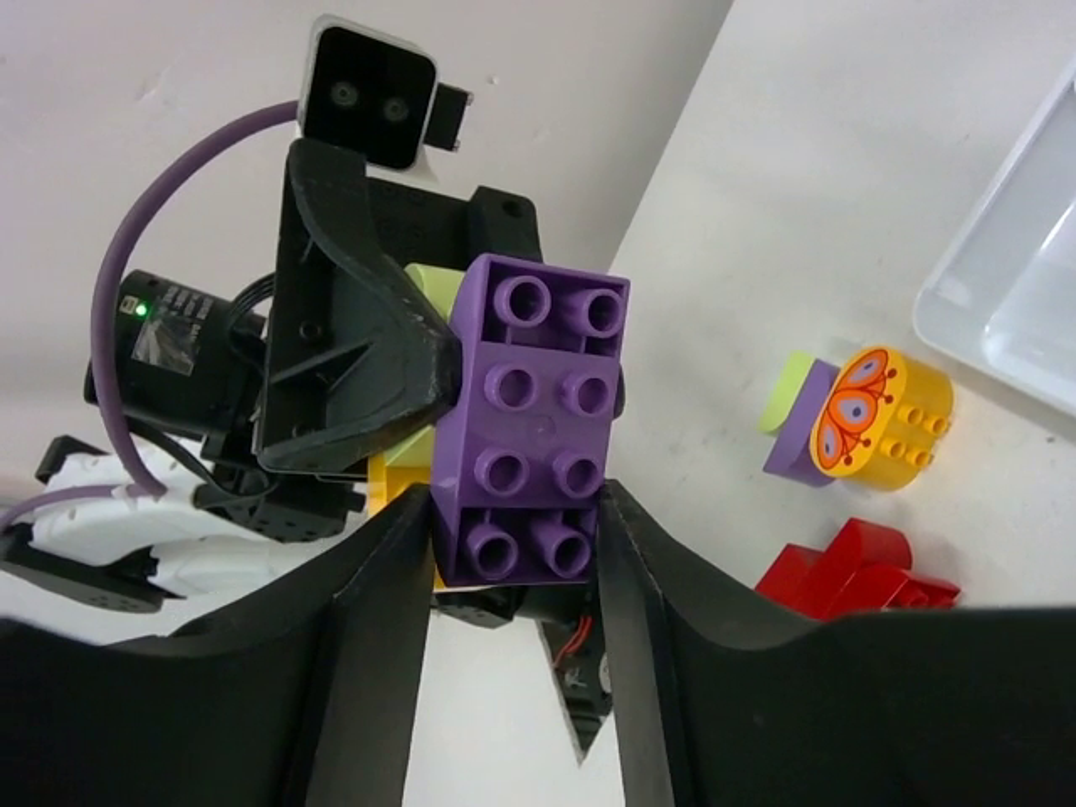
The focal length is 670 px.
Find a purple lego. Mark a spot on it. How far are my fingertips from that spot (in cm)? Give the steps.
Where the fingertips would meet: pixel (517, 494), depth ≈ 14.9 cm
Purple lego: pixel (516, 474), depth ≈ 12.8 cm
Ahead = object depth - fingertip depth = 12.8 - 14.9 = -2.1 cm
Right of the fingertips ≈ 0.1 cm
Down from the fingertips ≈ -0.6 cm
Total distance = √(ahead² + right² + down²) = √((-2.1)² + 0.1² + (-0.6)²) = 2.2 cm
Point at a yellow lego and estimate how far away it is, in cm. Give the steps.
Position in the image: (886, 411)
Edges: (854, 480), (914, 360)
Apparent span = √((914 - 854)² + (480 - 360)²) = 134 px
Actual span ≈ 5.8 cm
Depth = focal length · actual span / apparent span = 670 · 5.8 / 134 = 29.0 cm
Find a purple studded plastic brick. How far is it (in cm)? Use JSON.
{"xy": [791, 461], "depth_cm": 32.6}
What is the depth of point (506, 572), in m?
0.127
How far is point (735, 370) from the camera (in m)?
0.438
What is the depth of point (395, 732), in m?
0.098
